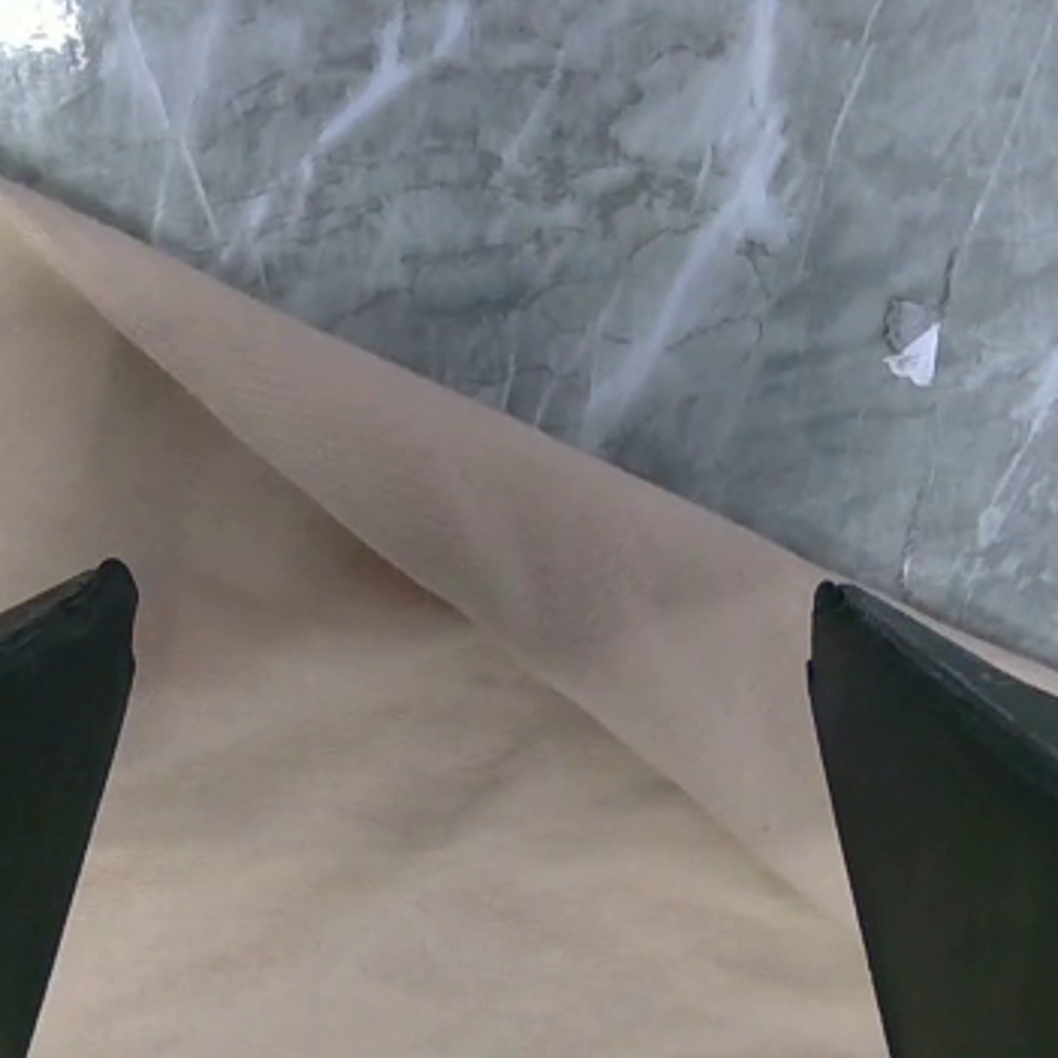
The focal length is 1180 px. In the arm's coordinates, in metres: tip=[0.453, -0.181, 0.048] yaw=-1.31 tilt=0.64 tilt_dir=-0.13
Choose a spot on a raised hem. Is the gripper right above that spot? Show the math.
Raised hem: at (462, 489)
Going straight down, the gripper lands at: (418, 520)
Gap right in the picture ≈ 0.007 m
Gap up in the picture ≈ 0.004 m
Picture right, in the arm's axes = (cos(yaw), sin(yaw)) = (cos(-1.31), sin(-1.31)) = (0.258, -0.966)
Picture up, in the arm's axes = (-sin(yaw), cos(yaw)) = (0.966, 0.258)
Move = gap right · picture right + gap up · picture up = 0.007 · (0.258, -0.966) + 0.004 · (0.966, 0.258) = (0.006, -0.006) m
Target = tip + move = (0.453, -0.181) + (0.006, -0.006) = (0.459, -0.187) m
Length of the move = √(0.006² + (-0.006)²) = 0.008 m
Lined up (within 0.02 m)? 0.008 < 0.02, so yes
